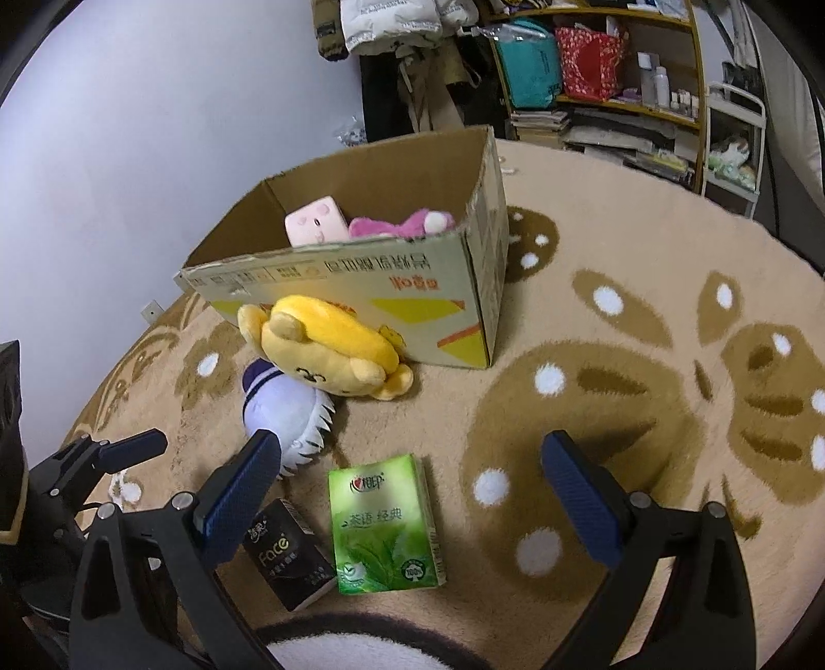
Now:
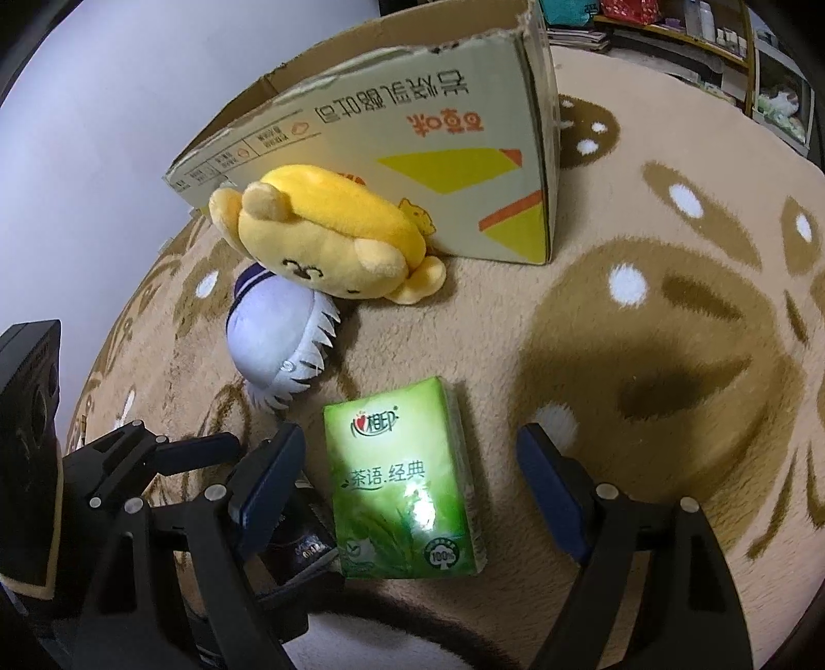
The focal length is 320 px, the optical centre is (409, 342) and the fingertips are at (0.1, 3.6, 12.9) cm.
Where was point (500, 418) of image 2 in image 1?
[454, 480]
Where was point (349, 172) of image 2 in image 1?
[344, 303]
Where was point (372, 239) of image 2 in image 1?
[362, 358]
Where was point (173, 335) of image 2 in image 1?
[178, 407]
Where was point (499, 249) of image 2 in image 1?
[452, 359]
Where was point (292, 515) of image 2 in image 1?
[302, 554]
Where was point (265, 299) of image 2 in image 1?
[278, 392]
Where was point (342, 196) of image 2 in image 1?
[342, 327]
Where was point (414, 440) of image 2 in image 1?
[394, 494]
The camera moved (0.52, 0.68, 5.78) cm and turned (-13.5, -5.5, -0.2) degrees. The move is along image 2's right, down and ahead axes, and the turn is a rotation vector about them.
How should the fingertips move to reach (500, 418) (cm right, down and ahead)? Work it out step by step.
In image 1: (454, 480)
Lens distortion: small
With the camera's turn undone = (454, 480) rotated by (13.5, 5.5, 0.2) degrees = (481, 399)
Parallax in x = 481 - 500 = -19 px
Pixels from centre = 481 - 409 = 72 px
Depth = (focal length * move right - pixels from centre * move ahead) / parallax = (320 * 0.52 - 72 * 5.78) / (-19) = (166.4 - 416.16) / (-19) = -249.76 / (-19) = 13.1 cm
Right of the camera: about 3.9 cm
Down from the camera: about 3.3 cm
From the fingertips = (right, down, depth) - fingertips = (3.9, 3.3, 13.1) - (0.1, 3.6, 12.9) = (3.8, -0.3, 0.2) cm
Between the fingers? maybe
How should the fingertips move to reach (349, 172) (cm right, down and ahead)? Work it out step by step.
In image 1: (344, 303)
Lens distortion: too large to triangulate
Depth: about 12.1 cm
Right of the camera: about -2.6 cm
Down from the camera: about -7.3 cm
From the fingertips = (right, down, depth) - fingertips = (-2.6, -7.3, 12.1) - (0.1, 3.6, 12.9) = (-2.7, -10.9, -0.8) cm
Between the fingers? no
